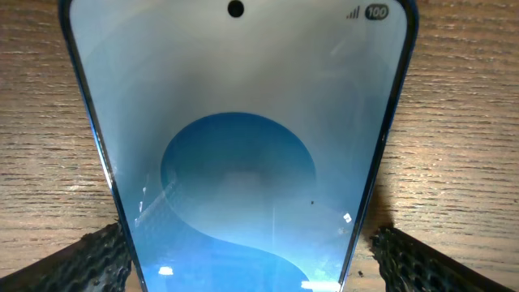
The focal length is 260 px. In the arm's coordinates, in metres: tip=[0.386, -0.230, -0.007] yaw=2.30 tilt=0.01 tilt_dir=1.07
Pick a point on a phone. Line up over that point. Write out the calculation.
Phone: at (235, 122)
Going straight down, the gripper lands at: (257, 239)
Error right in the image ~ -0.006 m
Error up in the image ~ 0.049 m
Image right, in the arm's axes = (cos(yaw), sin(yaw)) = (cos(2.30), sin(2.30)) = (-0.666, 0.746)
Image up, in the arm's axes = (-sin(yaw), cos(yaw)) = (-0.746, -0.666)
Move = error right * image right + error up * image up = -0.006 * (-0.666, 0.746) + 0.049 * (-0.746, -0.666) = (-0.033, -0.037) m
Goal = tip + move = (0.386, -0.230) + (-0.033, -0.037) = (0.353, -0.267) m
Length of the move = sqrt((-0.033)**2 + (-0.037)**2) = 0.050 m
Lined up already (within 0.02 m)? 0.050 >= 0.02, so no
